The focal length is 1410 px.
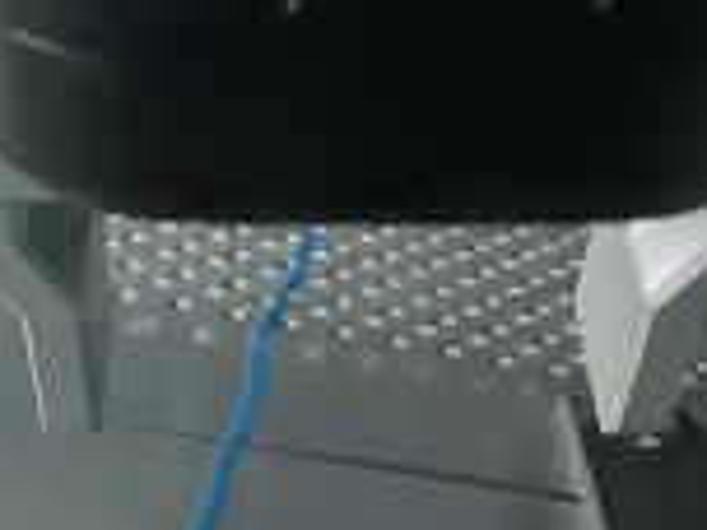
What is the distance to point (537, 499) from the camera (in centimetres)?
45.6

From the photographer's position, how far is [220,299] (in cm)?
51.0

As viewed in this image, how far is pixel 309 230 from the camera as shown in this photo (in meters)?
0.57

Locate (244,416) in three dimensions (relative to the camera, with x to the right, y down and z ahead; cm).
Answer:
(-3.6, 4.9, 45.7)

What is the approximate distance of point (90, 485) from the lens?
0.41m

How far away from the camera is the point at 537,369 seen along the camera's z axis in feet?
1.71

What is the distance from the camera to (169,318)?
19.41 inches

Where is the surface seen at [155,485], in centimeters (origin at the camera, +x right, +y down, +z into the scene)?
(-5.9, 6.6, 41.8)

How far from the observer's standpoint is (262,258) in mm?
540

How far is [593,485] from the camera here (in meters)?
0.46

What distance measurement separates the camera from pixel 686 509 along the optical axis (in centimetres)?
46.3
